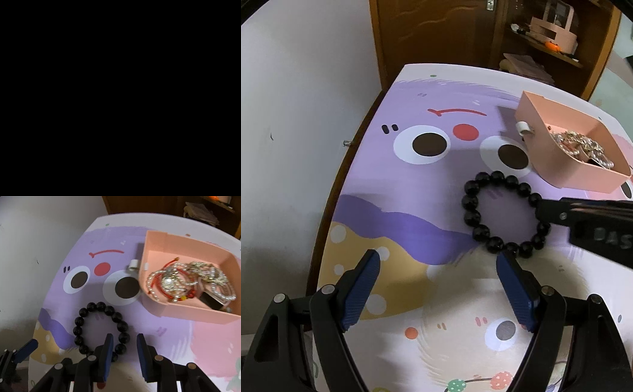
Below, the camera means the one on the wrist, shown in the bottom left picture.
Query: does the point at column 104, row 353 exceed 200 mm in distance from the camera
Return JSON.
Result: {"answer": false}
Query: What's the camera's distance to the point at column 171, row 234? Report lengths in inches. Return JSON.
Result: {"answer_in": 6.0}
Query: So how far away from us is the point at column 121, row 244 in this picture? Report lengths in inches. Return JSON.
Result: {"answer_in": 9.1}
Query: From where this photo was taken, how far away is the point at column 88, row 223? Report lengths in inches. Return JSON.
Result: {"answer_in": 36.9}
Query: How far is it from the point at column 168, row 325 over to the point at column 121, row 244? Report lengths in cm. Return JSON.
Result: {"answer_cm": 19.1}
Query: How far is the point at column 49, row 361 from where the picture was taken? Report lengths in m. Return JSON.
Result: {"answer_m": 0.148}
